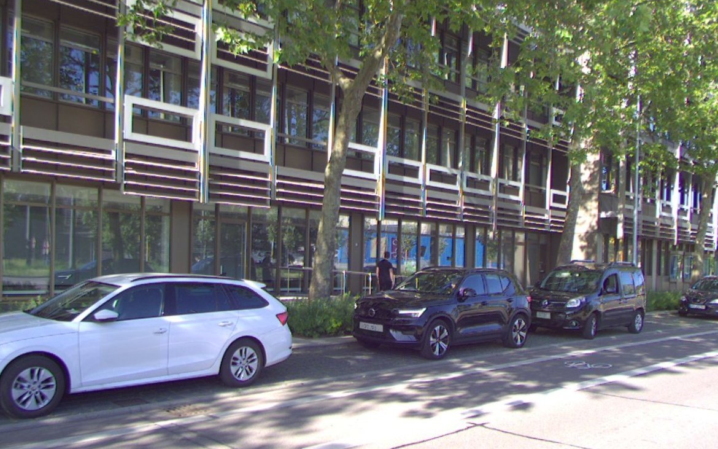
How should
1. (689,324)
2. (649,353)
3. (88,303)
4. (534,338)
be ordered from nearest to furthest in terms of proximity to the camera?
(88,303) < (649,353) < (534,338) < (689,324)

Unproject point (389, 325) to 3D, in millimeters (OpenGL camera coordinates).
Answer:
(531, -1726, -10803)

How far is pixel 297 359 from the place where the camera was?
33.3 ft

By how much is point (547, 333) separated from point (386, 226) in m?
12.7

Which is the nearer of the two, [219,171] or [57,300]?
[57,300]

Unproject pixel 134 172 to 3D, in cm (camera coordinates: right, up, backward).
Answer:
(-624, 137, -1664)

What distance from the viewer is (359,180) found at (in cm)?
2172

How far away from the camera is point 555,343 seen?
13.5 meters

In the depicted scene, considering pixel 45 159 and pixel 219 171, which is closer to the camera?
pixel 45 159

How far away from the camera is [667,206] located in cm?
3848

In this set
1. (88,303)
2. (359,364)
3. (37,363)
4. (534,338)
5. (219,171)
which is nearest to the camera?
(37,363)

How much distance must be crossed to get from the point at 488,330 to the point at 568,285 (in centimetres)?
443

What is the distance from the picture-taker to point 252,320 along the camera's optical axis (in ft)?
26.7

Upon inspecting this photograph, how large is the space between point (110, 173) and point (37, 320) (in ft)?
34.2

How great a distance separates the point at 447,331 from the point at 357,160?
13024 mm

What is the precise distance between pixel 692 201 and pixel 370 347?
33618mm

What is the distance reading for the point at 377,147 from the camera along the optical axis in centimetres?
2240

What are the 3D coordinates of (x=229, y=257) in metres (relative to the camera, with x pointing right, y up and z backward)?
(-6.13, -1.47, -28.52)

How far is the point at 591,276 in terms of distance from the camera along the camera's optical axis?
18092 millimetres

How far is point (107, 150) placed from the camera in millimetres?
16179

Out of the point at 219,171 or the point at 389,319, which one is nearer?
the point at 389,319

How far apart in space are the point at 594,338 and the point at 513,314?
132 inches

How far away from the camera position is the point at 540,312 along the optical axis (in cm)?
1496
